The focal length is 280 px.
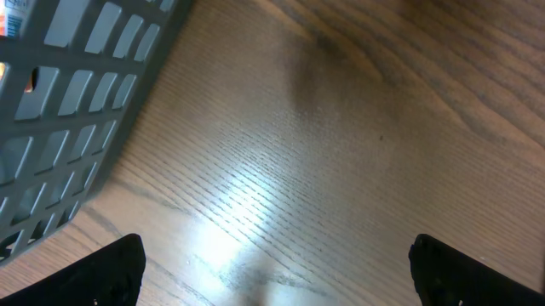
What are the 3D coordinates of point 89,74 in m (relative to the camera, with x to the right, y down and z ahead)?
(-0.098, -0.042, 0.146)

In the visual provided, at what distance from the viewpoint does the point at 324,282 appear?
25.0cm

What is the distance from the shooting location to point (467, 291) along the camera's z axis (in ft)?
0.224

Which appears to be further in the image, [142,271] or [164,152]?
[164,152]

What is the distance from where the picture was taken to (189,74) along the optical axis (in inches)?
9.24

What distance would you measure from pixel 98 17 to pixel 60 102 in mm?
46

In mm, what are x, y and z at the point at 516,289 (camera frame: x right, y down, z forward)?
(52, 29, 59)

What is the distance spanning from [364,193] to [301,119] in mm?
82

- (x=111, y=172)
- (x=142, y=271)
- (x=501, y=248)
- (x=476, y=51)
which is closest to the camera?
(x=142, y=271)

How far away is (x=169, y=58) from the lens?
234 mm

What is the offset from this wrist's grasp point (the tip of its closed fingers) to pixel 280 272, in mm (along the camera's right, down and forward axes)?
(7, 76, 159)

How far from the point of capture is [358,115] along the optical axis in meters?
0.222

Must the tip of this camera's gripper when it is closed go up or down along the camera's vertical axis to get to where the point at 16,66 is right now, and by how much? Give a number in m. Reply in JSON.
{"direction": "up", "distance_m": 0.067}

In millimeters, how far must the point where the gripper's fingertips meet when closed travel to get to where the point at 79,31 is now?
127

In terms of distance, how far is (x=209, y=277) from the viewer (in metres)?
0.265

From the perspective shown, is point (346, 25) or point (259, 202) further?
point (259, 202)

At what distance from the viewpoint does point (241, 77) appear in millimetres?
230

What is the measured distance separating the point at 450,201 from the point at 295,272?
14.6cm

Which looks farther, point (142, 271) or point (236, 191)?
point (236, 191)

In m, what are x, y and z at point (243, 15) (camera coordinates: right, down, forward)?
(-0.025, -0.111, 0.221)

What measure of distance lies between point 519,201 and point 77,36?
31.1 cm

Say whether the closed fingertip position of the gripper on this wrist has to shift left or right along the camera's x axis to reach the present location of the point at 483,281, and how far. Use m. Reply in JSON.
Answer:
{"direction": "right", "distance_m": 0.049}

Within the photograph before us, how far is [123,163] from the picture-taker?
0.256 meters

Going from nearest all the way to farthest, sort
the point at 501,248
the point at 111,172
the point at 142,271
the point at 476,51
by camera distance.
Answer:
the point at 142,271, the point at 476,51, the point at 501,248, the point at 111,172

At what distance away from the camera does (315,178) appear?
0.235 meters

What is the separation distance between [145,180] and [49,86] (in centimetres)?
14.5

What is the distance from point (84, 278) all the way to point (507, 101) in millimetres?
271
